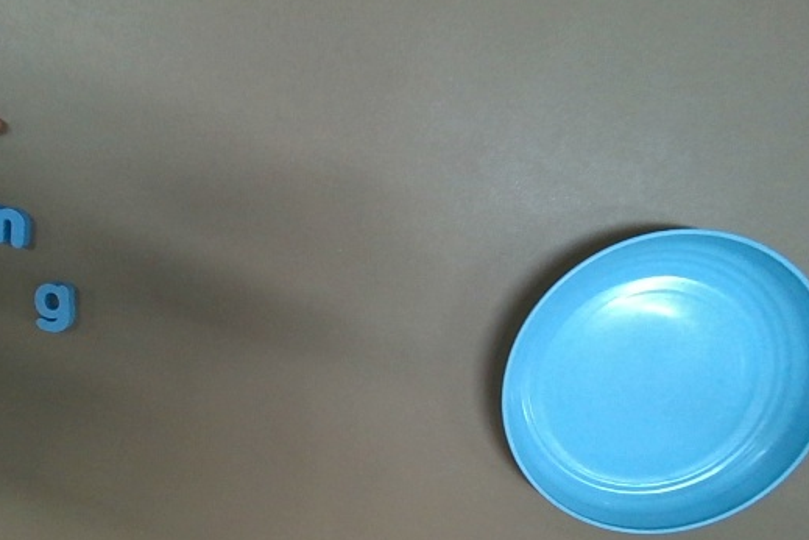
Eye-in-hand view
If the blue plate located at (x=671, y=381) swapped spots with whatever lies at the centre of the frame, would the centre item head right or left?
a) left
b) right
b)
If the camera had to dodge the blue plate located at (x=671, y=381), which way should it dodge, left or right?
a) right
b) left
b)
